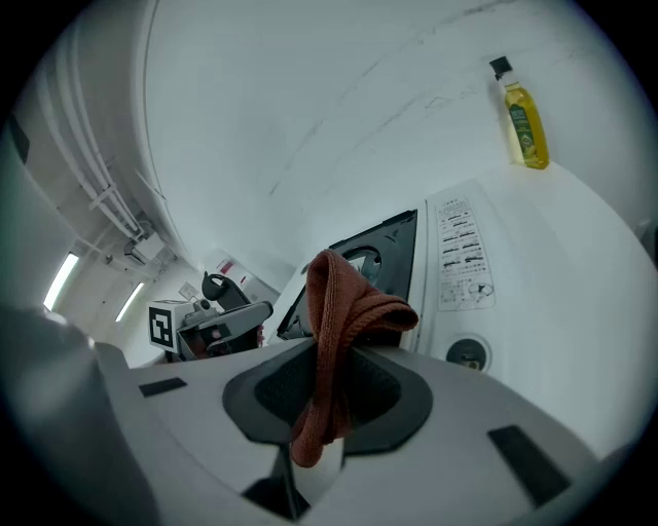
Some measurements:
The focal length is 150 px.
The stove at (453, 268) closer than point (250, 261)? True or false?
true
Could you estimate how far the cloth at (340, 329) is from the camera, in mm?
The cloth at (340, 329) sits about 91 millimetres away.
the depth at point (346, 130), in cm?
Maybe 30 centimetres.
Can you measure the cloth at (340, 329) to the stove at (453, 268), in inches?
Best guess: 4 inches.
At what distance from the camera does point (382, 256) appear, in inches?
Depth: 8 inches.
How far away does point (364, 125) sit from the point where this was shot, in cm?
The camera is 28 centimetres from point (364, 125).
